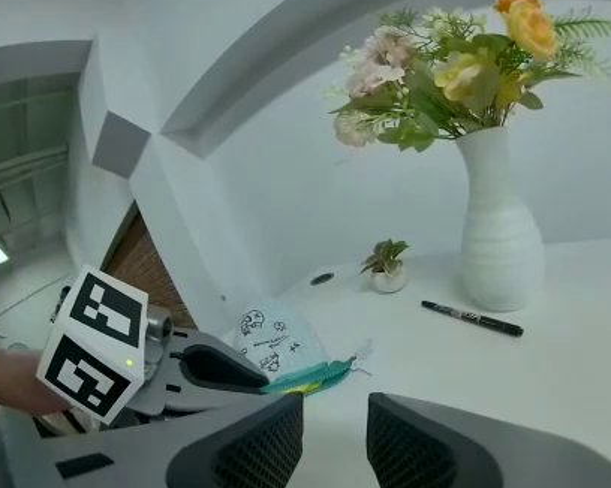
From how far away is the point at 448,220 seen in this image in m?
0.54

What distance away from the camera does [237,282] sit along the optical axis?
912mm

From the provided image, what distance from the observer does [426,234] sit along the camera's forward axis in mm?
584

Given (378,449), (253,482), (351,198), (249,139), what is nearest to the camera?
(253,482)

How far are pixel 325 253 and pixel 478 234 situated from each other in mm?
593

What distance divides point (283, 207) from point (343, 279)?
1.290 feet

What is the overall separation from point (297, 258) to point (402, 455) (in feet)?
2.61

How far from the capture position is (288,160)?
29.06 inches

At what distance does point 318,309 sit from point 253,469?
0.37 m

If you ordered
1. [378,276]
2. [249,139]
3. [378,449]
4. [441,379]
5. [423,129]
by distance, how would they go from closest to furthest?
[378,449], [441,379], [423,129], [378,276], [249,139]

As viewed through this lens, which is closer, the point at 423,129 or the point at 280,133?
the point at 423,129

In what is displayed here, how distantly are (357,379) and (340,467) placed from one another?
0.10 meters

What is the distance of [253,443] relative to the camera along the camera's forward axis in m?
0.06

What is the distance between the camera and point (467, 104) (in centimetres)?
16.0

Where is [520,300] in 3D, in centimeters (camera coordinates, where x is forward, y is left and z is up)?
(17.6, -23.4, -5.3)

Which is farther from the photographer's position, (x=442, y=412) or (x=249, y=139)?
(x=249, y=139)

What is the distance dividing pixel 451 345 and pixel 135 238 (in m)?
1.99

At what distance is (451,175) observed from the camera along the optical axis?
0.51 m

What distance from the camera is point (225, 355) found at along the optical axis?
215 mm

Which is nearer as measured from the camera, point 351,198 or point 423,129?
point 423,129

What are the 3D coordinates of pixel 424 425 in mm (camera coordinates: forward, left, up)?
(56, -40, -63)

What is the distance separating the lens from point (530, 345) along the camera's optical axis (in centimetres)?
13.5

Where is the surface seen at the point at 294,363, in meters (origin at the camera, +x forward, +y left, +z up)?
(0.227, 0.015, -0.129)
